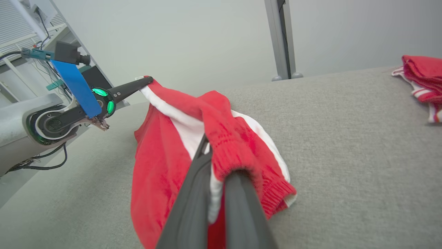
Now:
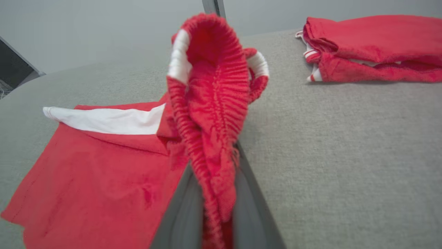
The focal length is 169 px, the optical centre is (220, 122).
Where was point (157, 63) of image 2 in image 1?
[240, 99]
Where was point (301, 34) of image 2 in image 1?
[400, 72]
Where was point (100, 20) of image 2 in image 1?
[181, 63]
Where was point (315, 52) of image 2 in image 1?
[428, 90]
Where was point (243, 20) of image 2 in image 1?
[312, 60]
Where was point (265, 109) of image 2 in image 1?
[383, 150]
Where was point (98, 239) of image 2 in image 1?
out of view
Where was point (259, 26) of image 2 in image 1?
[329, 65]
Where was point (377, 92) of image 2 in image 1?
out of view
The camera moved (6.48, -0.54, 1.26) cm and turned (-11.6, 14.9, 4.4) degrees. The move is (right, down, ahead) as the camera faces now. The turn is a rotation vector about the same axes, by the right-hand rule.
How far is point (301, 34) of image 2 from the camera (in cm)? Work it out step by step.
Match in image 1: (400, 72)
Lens distortion: too large to triangulate
Depth ≈ 27.0 cm
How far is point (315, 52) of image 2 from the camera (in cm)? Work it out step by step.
Match in image 1: (428, 90)
Lens distortion: too large to triangulate
Depth ≈ 21.3 cm
